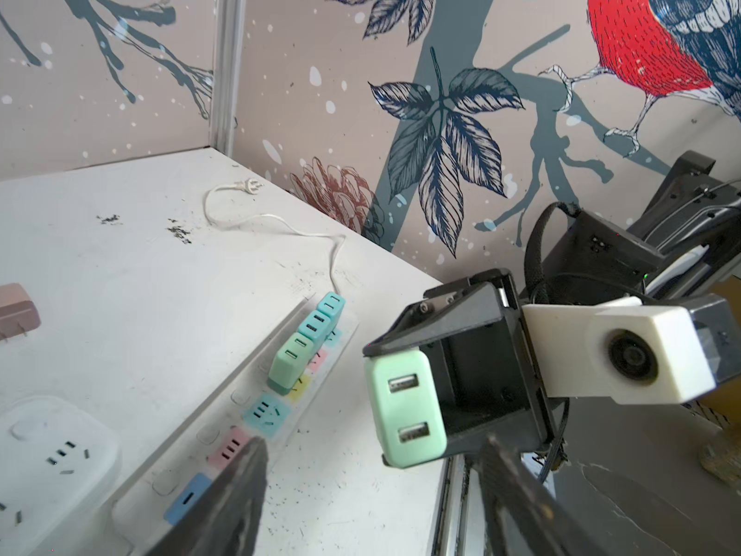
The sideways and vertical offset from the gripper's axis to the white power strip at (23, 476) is 24.0 centimeters left and 12.8 centimeters down.
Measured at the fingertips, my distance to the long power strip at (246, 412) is 25.2 centimeters.
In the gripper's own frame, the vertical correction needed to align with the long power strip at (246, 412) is 16.1 centimeters down.
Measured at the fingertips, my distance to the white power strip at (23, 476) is 28.2 centimeters.
